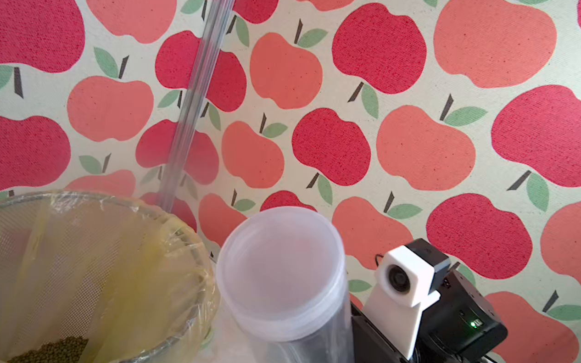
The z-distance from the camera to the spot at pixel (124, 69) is 63.2 cm.
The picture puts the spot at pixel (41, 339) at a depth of 41.7 cm.
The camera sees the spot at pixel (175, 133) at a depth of 83.0 cm.
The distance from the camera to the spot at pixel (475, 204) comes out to 59.2 cm.
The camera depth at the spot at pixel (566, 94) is 51.6 cm.
